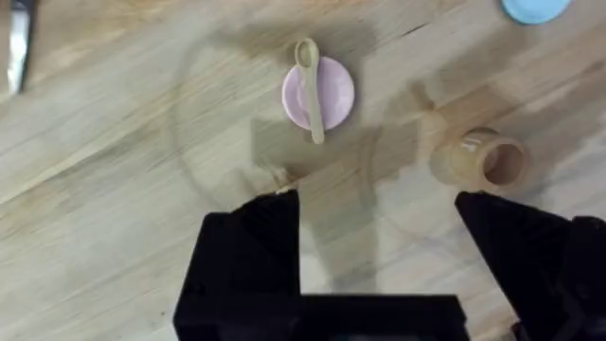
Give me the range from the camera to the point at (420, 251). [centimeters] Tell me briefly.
The point at (420, 251) has a depth from the camera of 43.8cm.
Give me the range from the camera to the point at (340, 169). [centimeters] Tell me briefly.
Measured from the camera, the point at (340, 169) is 40.8cm away.
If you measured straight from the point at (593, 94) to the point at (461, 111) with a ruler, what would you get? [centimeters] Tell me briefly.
The estimated distance from the point at (461, 111) to the point at (593, 94) is 15.5cm.
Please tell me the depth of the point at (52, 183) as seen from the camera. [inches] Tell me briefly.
Along the camera's viewing axis, the point at (52, 183) is 15.6in out.
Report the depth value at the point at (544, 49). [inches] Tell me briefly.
The point at (544, 49) appears at a camera distance of 15.2in.
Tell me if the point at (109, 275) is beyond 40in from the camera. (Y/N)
N
